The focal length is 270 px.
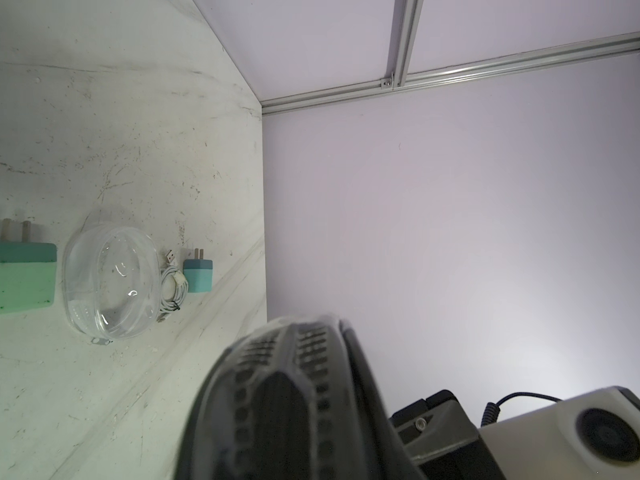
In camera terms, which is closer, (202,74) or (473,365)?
(202,74)

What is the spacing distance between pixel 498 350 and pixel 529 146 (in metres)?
0.48

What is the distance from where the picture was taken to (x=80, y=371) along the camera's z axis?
0.795 ft

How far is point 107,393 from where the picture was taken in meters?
0.27

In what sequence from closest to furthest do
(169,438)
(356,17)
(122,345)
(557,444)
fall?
(557,444) < (122,345) < (169,438) < (356,17)

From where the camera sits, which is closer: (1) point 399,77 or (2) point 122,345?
(2) point 122,345

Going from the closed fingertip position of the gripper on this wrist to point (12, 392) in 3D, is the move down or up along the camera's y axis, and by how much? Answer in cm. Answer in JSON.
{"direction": "down", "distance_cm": 5.8}

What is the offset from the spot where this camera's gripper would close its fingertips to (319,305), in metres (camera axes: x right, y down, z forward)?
(0.001, 0.123, 0.673)

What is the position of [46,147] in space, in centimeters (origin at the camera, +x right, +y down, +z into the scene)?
(-23.8, -7.6, 22.2)

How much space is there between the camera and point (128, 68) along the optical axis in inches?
12.27

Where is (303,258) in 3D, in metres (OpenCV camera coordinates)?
(-0.050, 0.050, 0.783)

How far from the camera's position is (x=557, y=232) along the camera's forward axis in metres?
0.68

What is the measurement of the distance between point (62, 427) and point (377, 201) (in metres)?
0.70

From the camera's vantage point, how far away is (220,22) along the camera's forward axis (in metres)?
0.53

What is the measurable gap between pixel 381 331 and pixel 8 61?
0.77 m

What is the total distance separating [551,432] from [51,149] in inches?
16.03

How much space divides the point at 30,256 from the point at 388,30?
0.69m

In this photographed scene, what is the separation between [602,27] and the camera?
0.62 m

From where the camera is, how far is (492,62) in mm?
696

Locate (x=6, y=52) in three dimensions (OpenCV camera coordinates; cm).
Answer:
(-24.5, -13.7, 19.7)

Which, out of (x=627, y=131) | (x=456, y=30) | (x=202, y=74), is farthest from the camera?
(x=627, y=131)

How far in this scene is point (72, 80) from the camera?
247 millimetres

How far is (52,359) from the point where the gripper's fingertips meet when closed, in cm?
25.9

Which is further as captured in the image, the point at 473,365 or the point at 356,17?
the point at 473,365

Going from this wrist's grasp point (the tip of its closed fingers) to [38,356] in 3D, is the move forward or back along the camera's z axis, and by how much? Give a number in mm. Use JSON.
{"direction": "forward", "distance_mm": 113}

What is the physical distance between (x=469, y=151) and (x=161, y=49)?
707 millimetres

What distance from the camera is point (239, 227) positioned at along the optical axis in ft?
1.92
